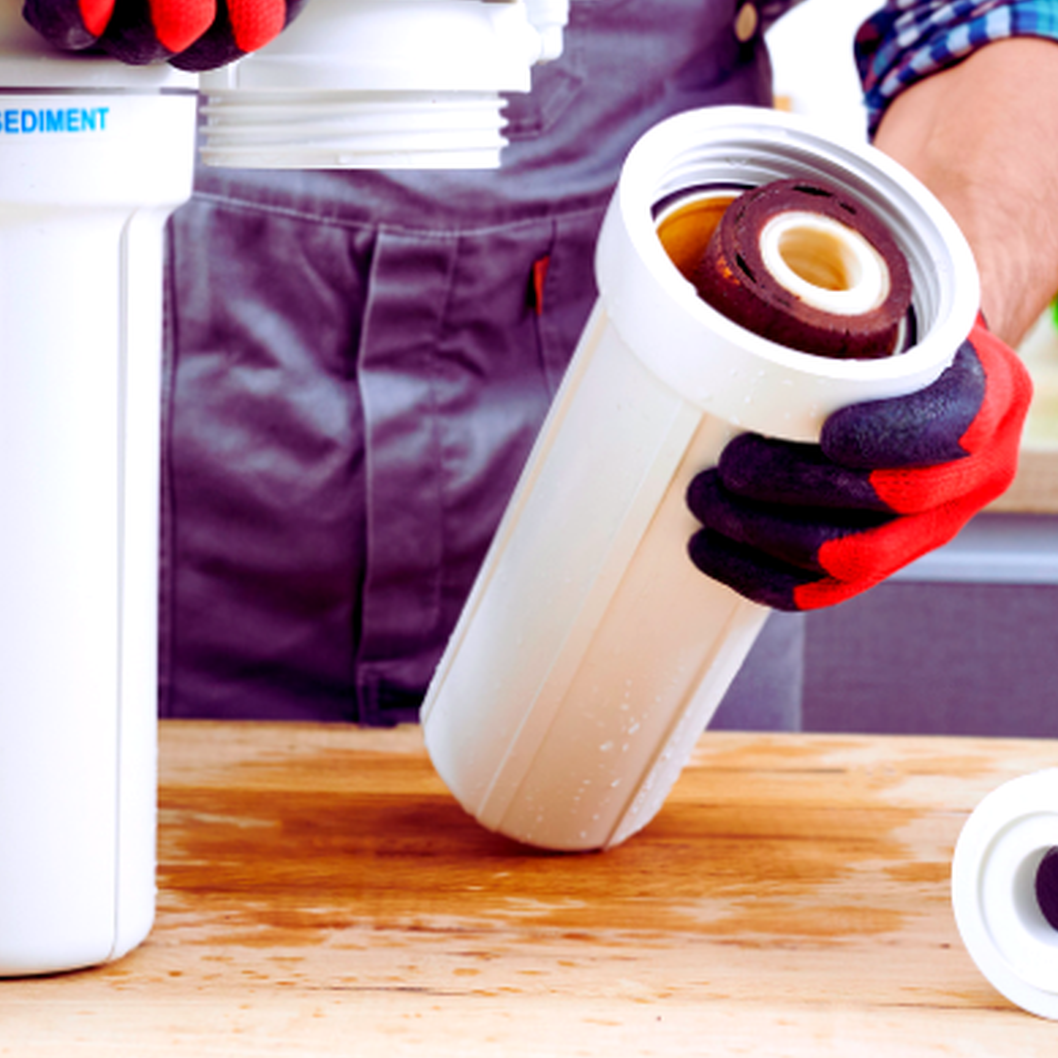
Input: What is the Euclidean distance between the white filter housing at (6, 512) and the red work glove at (863, 485)? Reply in plain English.
Output: About 10.2 inches, straight-line.
